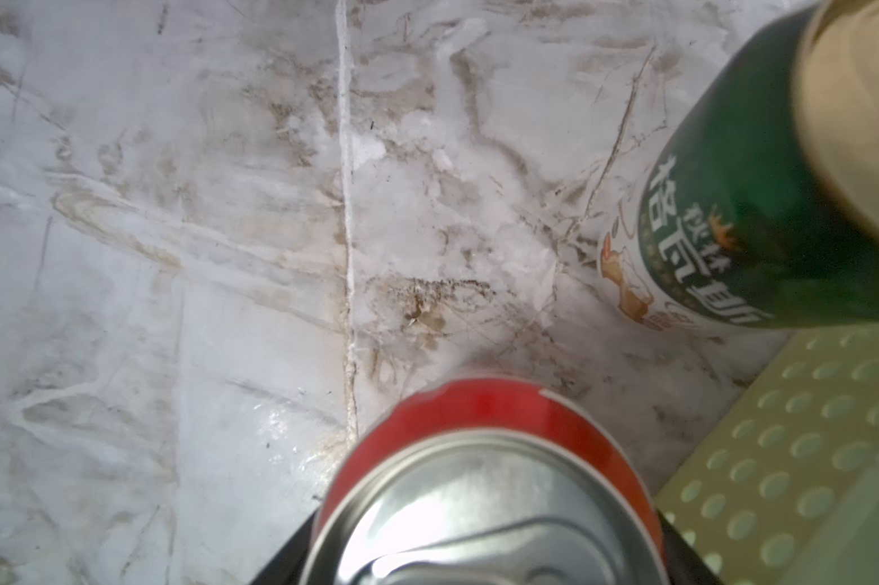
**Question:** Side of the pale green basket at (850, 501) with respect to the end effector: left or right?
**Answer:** Right

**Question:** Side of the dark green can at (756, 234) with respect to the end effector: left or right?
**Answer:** Right

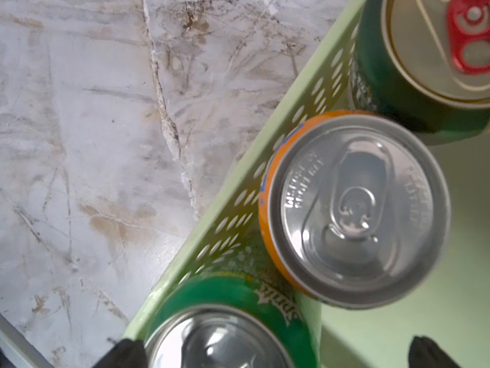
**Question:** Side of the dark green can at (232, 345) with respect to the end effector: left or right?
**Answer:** Left

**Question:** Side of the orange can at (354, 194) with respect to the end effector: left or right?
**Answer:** Right

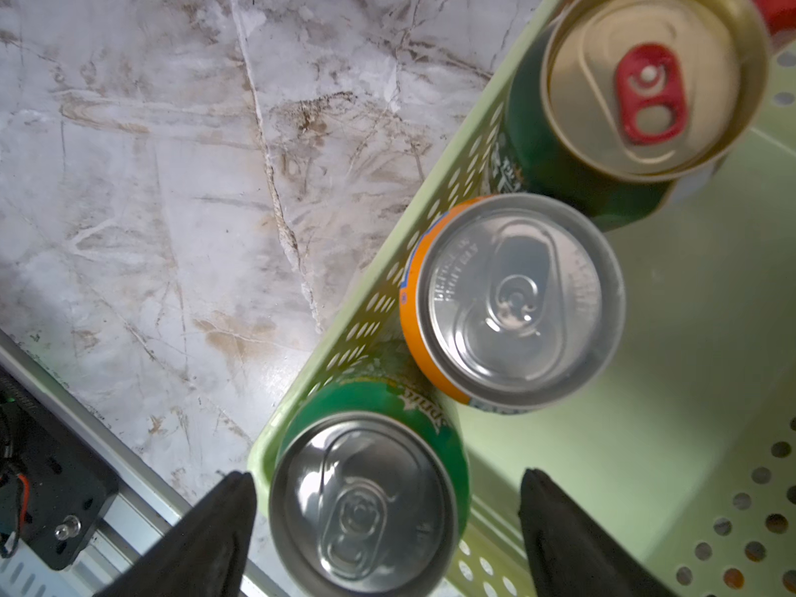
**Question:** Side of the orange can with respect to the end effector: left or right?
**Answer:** Right

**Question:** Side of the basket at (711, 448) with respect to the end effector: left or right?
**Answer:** Right

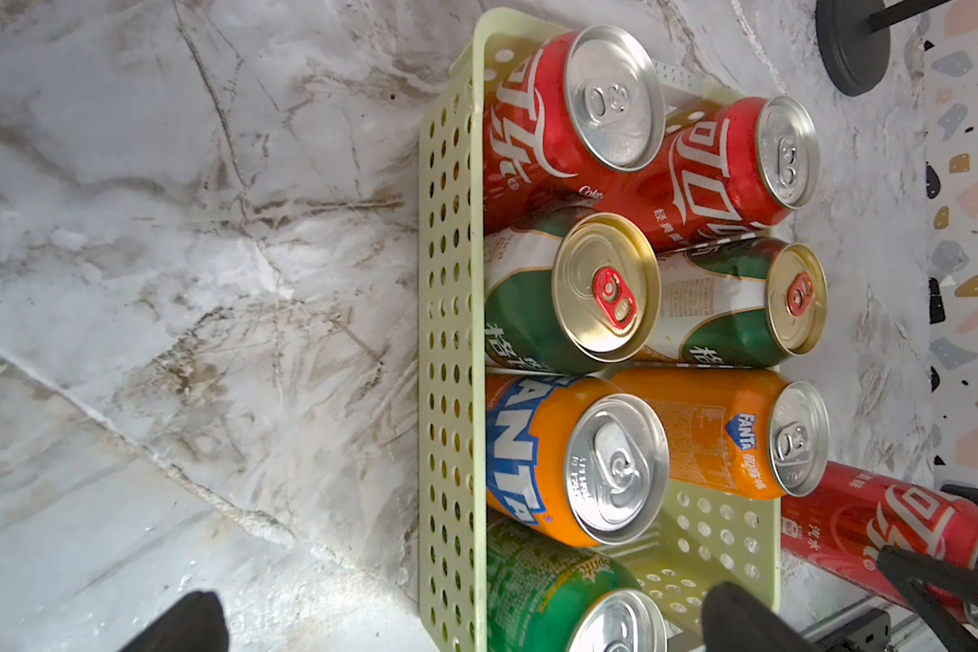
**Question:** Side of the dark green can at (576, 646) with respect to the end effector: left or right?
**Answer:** Right

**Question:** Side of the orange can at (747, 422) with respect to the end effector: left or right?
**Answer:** Right

